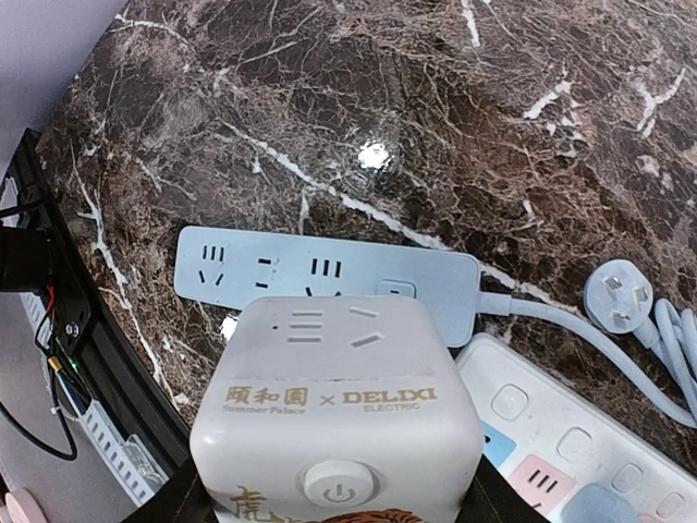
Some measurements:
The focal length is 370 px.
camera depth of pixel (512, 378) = 150 mm
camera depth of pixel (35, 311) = 314 mm
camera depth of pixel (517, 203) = 180 mm
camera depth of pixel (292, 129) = 224 mm
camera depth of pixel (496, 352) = 154 mm
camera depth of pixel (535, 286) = 176 mm
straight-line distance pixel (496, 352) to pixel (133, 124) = 319 mm
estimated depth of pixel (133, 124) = 275 mm
